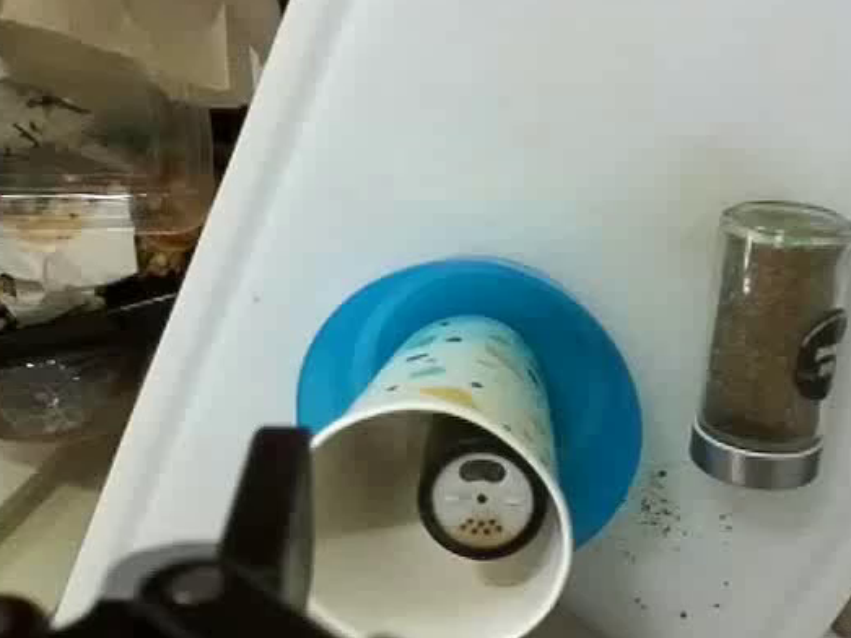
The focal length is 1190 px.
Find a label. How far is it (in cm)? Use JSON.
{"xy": [824, 337], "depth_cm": 38.7}
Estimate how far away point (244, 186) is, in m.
0.436
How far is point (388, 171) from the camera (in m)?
0.428
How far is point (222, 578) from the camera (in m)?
0.116
